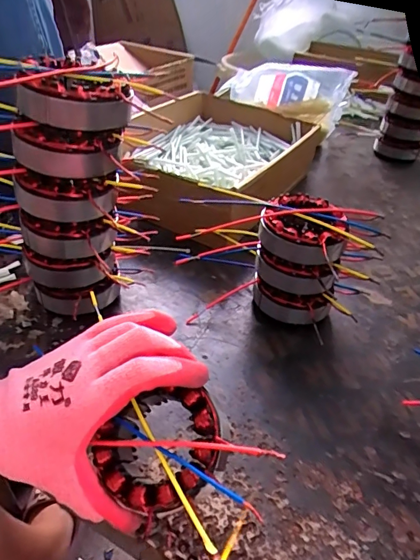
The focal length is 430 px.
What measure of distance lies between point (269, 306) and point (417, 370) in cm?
16.0

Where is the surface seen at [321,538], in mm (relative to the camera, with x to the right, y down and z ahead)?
(79, 182, 302)

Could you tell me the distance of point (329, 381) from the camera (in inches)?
16.22

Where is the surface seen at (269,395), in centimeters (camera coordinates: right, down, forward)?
(5.5, 10.6, 39.4)

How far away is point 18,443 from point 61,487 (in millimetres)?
38

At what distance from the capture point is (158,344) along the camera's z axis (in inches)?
10.80

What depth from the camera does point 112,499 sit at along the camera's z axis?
0.878 ft

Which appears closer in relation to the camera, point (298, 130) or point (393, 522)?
point (393, 522)

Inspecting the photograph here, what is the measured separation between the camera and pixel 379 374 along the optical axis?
1.387 ft

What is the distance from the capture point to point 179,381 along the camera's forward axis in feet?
0.866

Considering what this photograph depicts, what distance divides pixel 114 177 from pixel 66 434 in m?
0.221

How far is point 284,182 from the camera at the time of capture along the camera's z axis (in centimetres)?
65.2

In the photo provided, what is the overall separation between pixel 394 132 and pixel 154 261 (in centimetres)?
56.8

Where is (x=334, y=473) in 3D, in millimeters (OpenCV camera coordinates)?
(98, 153, 339)

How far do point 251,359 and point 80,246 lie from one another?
7.73 inches

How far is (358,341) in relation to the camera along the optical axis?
1.500 ft

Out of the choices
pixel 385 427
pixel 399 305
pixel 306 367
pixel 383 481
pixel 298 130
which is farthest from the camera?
pixel 298 130

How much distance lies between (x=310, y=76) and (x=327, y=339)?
1.782 feet

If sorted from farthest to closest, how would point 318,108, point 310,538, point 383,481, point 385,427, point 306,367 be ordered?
1. point 318,108
2. point 306,367
3. point 385,427
4. point 383,481
5. point 310,538

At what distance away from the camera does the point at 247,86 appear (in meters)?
0.753

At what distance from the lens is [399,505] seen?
1.064ft

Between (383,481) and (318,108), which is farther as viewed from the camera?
(318,108)

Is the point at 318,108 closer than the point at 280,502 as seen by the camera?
No
